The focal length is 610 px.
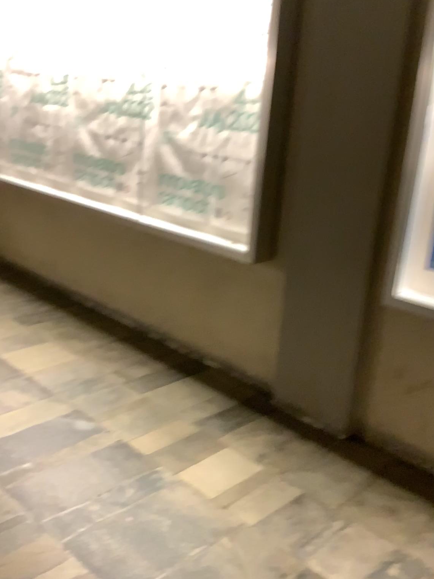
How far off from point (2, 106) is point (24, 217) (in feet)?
2.78

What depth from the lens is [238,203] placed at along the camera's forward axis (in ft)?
10.5

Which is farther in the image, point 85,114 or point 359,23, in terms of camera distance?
point 85,114

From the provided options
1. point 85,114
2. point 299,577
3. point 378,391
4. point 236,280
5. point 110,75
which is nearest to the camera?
point 299,577

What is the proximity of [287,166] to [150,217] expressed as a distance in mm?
1061

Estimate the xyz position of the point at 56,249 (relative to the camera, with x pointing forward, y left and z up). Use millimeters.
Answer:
(4538, 1188, 298)

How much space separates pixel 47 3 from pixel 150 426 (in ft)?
9.41

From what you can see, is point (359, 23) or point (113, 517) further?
point (359, 23)

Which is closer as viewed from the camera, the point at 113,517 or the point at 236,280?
the point at 113,517

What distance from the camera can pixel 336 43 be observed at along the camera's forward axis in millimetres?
2611

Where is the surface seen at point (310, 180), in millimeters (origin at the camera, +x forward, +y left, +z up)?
(2822, -430, 501)

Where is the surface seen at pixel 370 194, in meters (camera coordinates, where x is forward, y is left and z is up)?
(2.64, -0.66, 0.41)

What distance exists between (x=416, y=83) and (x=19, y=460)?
222cm

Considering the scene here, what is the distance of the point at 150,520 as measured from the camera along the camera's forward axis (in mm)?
2295

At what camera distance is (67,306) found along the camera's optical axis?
450 cm

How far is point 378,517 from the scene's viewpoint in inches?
94.9

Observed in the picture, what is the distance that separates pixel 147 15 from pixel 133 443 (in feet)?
7.62

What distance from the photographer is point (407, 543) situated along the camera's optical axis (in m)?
2.28

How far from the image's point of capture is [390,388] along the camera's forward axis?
278 cm

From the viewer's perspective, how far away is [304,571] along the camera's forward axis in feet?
6.88

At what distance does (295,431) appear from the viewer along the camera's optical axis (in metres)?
3.02

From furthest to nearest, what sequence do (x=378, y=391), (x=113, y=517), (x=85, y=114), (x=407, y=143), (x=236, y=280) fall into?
(x=85, y=114)
(x=236, y=280)
(x=378, y=391)
(x=407, y=143)
(x=113, y=517)

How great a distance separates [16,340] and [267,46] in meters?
2.29
